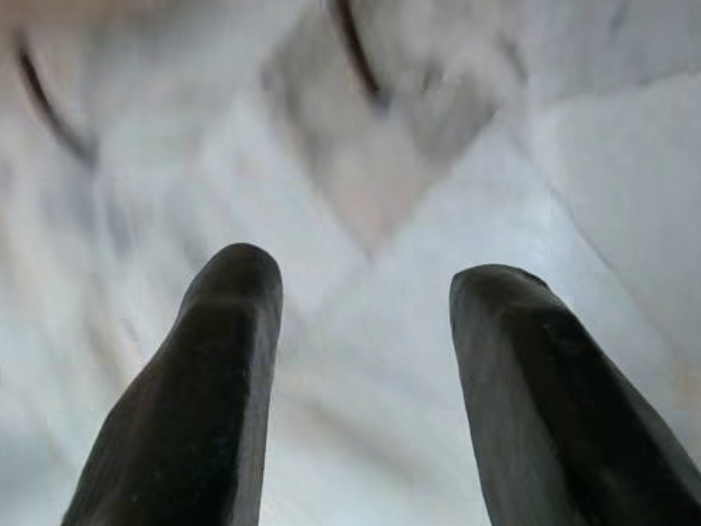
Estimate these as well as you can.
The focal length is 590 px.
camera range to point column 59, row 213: 92.8 cm.
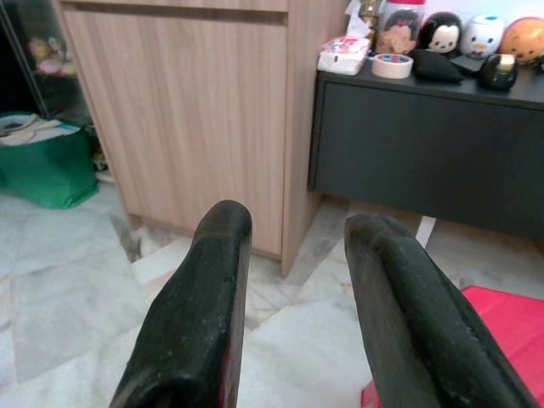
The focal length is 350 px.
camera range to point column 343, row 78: 79.8 cm.
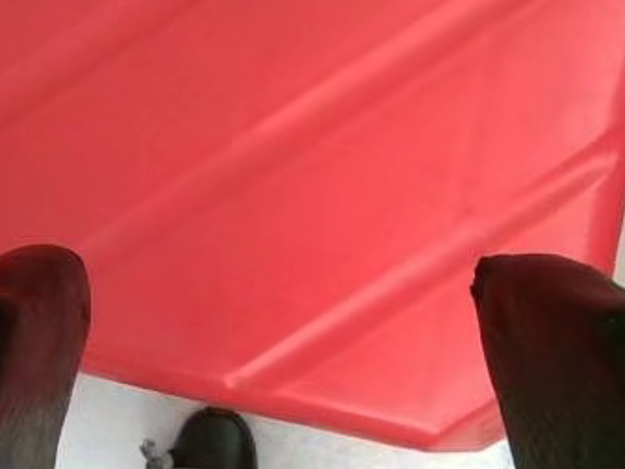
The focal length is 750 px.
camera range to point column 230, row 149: 19.1 cm.
